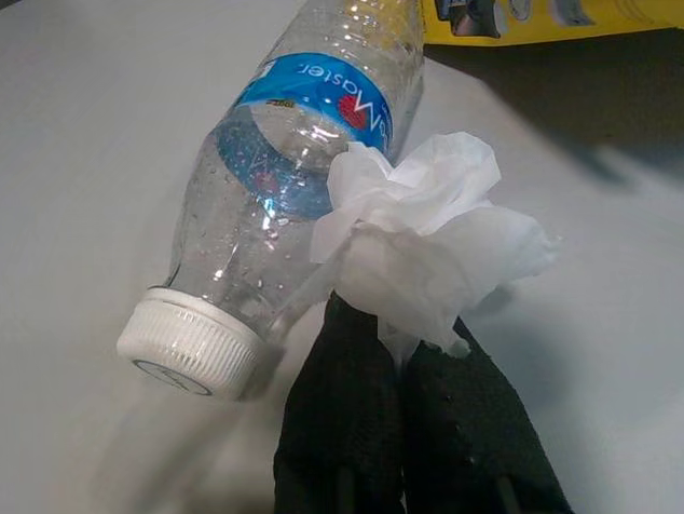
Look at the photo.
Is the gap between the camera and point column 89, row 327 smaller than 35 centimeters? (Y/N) Y.
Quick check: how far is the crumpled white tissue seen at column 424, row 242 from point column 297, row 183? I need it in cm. Around 4.5 centimeters.
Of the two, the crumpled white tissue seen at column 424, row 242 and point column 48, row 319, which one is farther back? Point column 48, row 319.
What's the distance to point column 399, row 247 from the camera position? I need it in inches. Around 3.0 inches.
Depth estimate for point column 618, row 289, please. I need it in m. Around 0.110 meters.
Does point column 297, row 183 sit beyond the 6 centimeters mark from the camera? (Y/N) Y.
